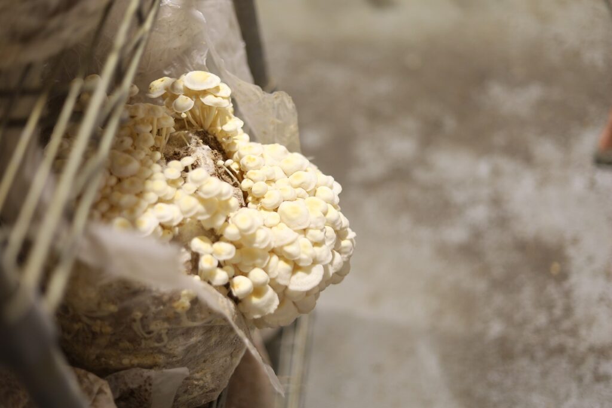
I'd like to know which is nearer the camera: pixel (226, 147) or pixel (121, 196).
pixel (121, 196)
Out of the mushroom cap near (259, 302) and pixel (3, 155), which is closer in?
pixel (3, 155)
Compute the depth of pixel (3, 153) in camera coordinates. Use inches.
13.9 inches
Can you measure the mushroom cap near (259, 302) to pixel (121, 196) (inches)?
3.5 inches
